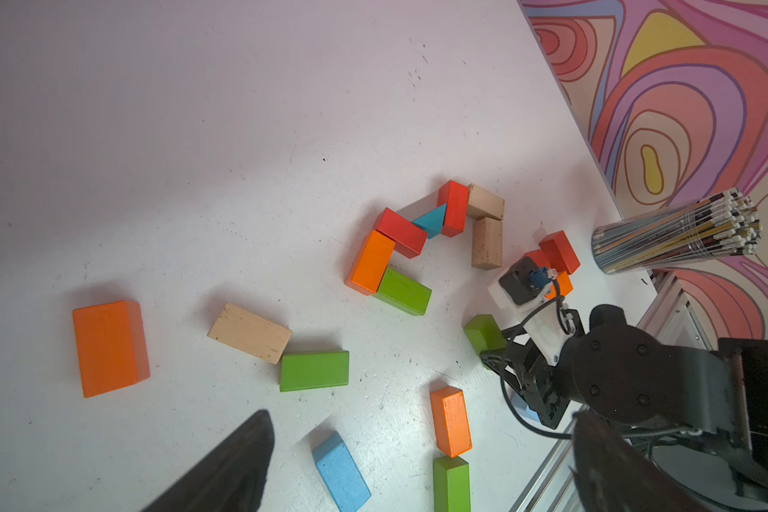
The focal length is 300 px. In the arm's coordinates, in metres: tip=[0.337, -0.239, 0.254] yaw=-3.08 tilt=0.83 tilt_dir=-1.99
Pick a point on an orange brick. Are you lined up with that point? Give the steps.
Orange brick: pixel (110, 333)
Spot straight below the gripper: (315, 368)
Offset right in the picture ≈ -0.146 m
Offset up in the picture ≈ 0.030 m
Picture right, in the arm's axes = (cos(yaw), sin(yaw)) = (cos(-3.08), sin(-3.08)) = (-0.998, -0.062)
Picture up, in the arm's axes = (-sin(yaw), cos(yaw)) = (0.062, -0.998)
Move = offset right * picture right + offset up * picture up = -0.146 * (-0.998, -0.062) + 0.030 * (0.062, -0.998) = (0.148, -0.021) m
Target = tip + move = (0.337, -0.239) + (0.148, -0.021) = (0.485, -0.260) m
Length of the move = sqrt(0.148^2 + (-0.021)^2) = 0.149 m
Lined up (within 0.02 m)? 0.149 >= 0.02, so no
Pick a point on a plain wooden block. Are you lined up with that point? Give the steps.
Plain wooden block: pixel (241, 329)
Spot straight below the gripper: (315, 368)
Offset right in the picture ≈ -0.063 m
Offset up in the picture ≈ 0.032 m
Picture right, in the arm's axes = (cos(yaw), sin(yaw)) = (cos(-3.08), sin(-3.08)) = (-0.998, -0.062)
Picture up, in the arm's axes = (-sin(yaw), cos(yaw)) = (0.062, -0.998)
Move = offset right * picture right + offset up * picture up = -0.063 * (-0.998, -0.062) + 0.032 * (0.062, -0.998) = (0.065, -0.028) m
Target = tip + move = (0.337, -0.239) + (0.065, -0.028) = (0.402, -0.267) m
Length of the move = sqrt(0.065^2 + (-0.028)^2) = 0.071 m
Lined up (within 0.02 m)? 0.071 >= 0.02, so no
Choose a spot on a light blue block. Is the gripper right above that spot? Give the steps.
Light blue block: pixel (334, 462)
Spot straight below the gripper: (315, 368)
Offset right in the picture ≈ 0.021 m
Offset up in the picture ≈ -0.075 m
Picture right, in the arm's axes = (cos(yaw), sin(yaw)) = (cos(-3.08), sin(-3.08)) = (-0.998, -0.062)
Picture up, in the arm's axes = (-sin(yaw), cos(yaw)) = (0.062, -0.998)
Move = offset right * picture right + offset up * picture up = 0.021 * (-0.998, -0.062) + (-0.075) * (0.062, -0.998) = (-0.026, 0.074) m
Target = tip + move = (0.337, -0.239) + (-0.026, 0.074) = (0.311, -0.165) m
Length of the move = sqrt((-0.026)^2 + 0.074^2) = 0.078 m
Lined up (within 0.02 m)? 0.078 >= 0.02, so no
